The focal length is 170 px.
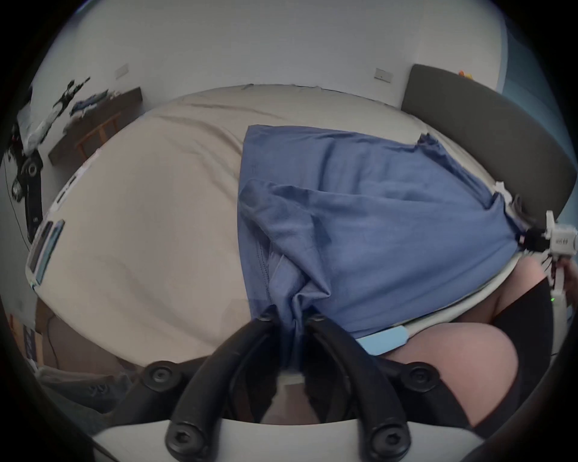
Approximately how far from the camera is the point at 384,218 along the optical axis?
0.179 metres

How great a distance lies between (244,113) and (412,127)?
738 mm

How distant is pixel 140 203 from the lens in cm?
17.5

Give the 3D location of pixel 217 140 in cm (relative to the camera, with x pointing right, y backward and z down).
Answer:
(-13.6, -27.8, -17.4)

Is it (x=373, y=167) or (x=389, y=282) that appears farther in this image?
(x=373, y=167)

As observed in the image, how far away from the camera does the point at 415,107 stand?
2.935 ft

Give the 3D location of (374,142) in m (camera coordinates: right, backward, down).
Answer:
(0.188, -0.316, -0.198)

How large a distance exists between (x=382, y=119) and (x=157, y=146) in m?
0.766

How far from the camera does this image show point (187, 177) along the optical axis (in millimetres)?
207

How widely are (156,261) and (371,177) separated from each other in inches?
11.43

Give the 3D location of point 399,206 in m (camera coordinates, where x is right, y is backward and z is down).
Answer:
(0.142, -0.191, -0.033)

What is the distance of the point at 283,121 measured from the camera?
0.351 meters

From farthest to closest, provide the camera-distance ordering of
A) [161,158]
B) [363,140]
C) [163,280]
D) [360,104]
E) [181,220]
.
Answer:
[360,104] > [363,140] > [161,158] > [181,220] > [163,280]

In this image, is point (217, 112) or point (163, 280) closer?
point (163, 280)

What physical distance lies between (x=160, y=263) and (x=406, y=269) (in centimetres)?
24.2

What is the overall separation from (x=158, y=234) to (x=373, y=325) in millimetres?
232

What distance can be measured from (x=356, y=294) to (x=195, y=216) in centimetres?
17.8

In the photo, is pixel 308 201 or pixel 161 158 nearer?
pixel 308 201

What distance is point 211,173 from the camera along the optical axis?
21.1cm

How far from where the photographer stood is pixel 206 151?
0.251 metres

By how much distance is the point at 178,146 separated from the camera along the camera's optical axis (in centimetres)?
27.3

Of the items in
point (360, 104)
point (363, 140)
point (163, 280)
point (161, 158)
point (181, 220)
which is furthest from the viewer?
point (360, 104)

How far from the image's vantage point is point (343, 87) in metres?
0.999
